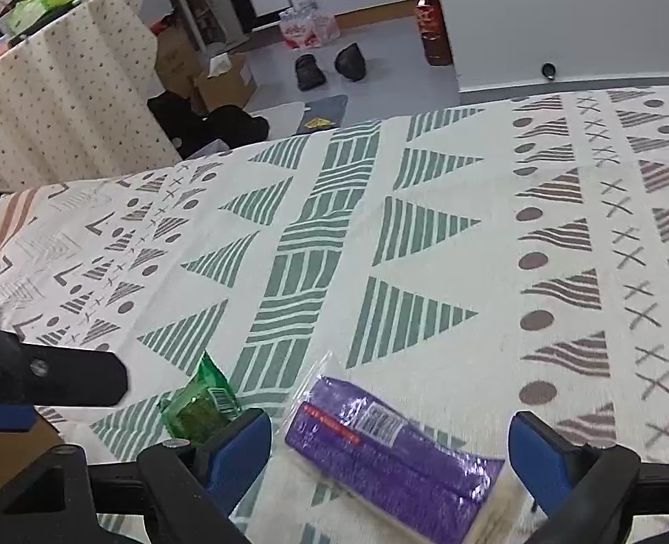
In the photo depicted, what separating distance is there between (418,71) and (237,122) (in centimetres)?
67.8

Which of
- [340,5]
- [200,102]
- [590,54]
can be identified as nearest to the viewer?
[590,54]

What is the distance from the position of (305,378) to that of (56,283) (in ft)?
1.278

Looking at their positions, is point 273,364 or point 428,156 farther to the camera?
point 428,156

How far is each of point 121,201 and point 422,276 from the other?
1.449 ft

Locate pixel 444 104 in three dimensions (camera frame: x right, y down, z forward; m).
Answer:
(0.332, -0.522, 1.502)

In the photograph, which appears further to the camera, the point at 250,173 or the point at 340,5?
the point at 340,5

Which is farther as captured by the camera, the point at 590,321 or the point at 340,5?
the point at 340,5

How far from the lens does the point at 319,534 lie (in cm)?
21.5

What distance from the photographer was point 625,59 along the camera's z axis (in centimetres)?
118.7

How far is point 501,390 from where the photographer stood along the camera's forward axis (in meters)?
0.239

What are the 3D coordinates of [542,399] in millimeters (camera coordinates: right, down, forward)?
(99, 61, 226)

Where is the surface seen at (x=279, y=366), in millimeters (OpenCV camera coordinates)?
(-34, 57, 306)

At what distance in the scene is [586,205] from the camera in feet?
1.020

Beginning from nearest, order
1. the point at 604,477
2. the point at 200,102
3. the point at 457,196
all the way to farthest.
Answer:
the point at 604,477 → the point at 457,196 → the point at 200,102

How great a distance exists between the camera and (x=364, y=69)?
1.875 m

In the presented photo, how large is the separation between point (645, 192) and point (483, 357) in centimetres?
16.8

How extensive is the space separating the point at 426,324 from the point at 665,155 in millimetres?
222

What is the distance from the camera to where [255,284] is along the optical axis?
378 mm

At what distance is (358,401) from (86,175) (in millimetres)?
873

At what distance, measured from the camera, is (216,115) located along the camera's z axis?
165.8cm

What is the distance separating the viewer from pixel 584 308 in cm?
25.5

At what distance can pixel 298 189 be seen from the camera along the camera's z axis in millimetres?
469
